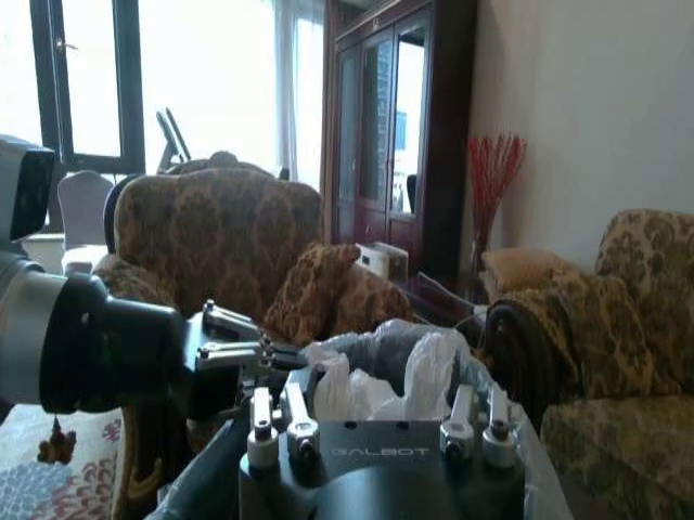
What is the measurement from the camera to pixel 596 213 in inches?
79.13

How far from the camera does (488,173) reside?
2.476 metres

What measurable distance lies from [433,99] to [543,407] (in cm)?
182.1

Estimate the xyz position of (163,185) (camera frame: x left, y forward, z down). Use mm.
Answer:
(848, 1598, -265)

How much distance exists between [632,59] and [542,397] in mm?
1491

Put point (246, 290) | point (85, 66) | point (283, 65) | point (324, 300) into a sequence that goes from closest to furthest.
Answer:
point (324, 300), point (246, 290), point (85, 66), point (283, 65)

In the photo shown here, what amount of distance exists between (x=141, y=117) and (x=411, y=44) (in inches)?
98.82

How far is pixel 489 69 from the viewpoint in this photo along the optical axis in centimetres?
261.7

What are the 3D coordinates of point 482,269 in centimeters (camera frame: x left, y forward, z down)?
(-92.8, 248.2, 2.9)

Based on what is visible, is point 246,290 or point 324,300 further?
point 246,290

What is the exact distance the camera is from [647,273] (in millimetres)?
1534

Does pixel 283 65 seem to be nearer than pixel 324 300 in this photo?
No

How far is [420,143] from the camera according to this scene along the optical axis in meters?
2.682

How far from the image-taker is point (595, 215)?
2.016 m

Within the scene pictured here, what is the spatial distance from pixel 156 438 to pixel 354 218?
2.708 metres

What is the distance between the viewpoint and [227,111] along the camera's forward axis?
3651mm

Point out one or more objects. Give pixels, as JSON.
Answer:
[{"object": "wad", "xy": [374, 384]}]

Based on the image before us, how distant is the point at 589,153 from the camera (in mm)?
2040
